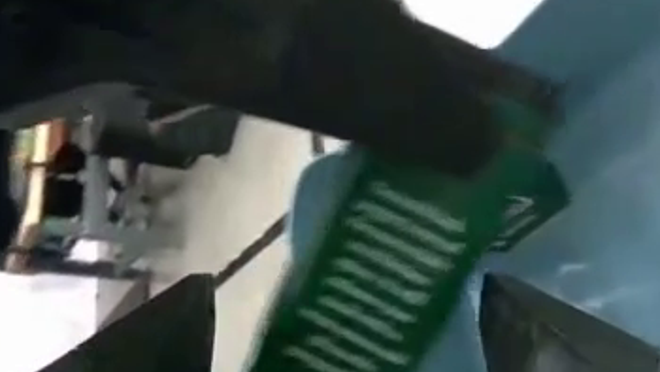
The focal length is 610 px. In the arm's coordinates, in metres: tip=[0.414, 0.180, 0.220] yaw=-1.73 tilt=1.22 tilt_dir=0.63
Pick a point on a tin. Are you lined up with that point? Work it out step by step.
Tin: pixel (379, 327)
Going straight down, the gripper lands at: (354, 304)
Error right in the picture: about 0.007 m
Error up in the picture: about -0.006 m
Picture right, in the arm's axes = (cos(yaw), sin(yaw)) = (cos(-1.73), sin(-1.73)) = (-0.159, -0.987)
Picture up, in the arm's axes = (-sin(yaw), cos(yaw)) = (0.987, -0.159)
Move = error right * picture right + error up * picture up = 0.007 * (-0.159, -0.987) + (-0.006) * (0.987, -0.159) = (-0.007, -0.006) m
Goal = tip + move = (0.414, 0.180) + (-0.007, -0.006) = (0.407, 0.174) m
Distance to move = sqrt((-0.007)^2 + (-0.006)^2) = 0.009 m
Lined up (within 0.02 m)? 0.009 < 0.02, so yes
